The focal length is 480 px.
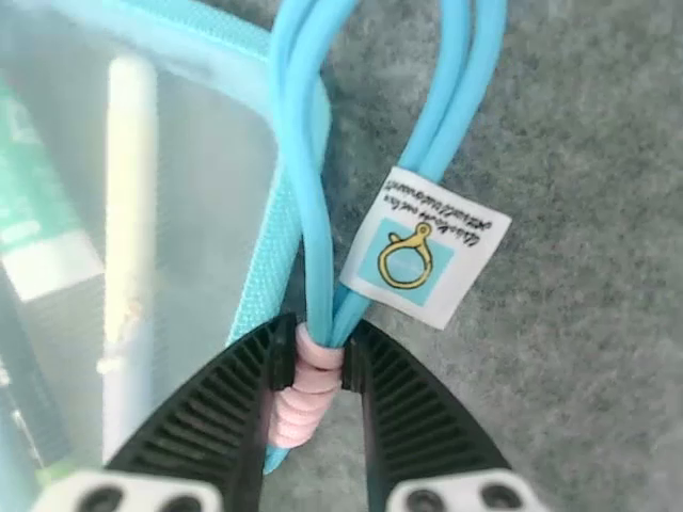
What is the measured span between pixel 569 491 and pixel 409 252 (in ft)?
0.35

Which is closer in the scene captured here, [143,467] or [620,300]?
[143,467]

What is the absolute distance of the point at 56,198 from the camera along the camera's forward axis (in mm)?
149

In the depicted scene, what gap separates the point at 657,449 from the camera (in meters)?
0.15

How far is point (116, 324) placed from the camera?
0.518ft

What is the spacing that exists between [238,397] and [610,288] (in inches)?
4.25

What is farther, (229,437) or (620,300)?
(620,300)

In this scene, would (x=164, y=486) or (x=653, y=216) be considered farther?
(x=653, y=216)

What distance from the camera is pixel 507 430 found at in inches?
6.01

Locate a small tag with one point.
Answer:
(423, 248)

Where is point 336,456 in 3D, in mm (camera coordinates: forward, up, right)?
(158, -67, 0)

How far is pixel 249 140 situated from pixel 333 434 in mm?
95

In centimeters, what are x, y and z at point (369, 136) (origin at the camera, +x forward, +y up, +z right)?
(13.1, 3.1, 0.9)

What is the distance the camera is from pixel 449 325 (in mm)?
144

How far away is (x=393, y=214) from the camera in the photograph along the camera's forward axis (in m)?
0.11

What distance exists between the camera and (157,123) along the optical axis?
14.0cm

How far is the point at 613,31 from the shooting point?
121 millimetres

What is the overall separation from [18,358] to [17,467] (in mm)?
41
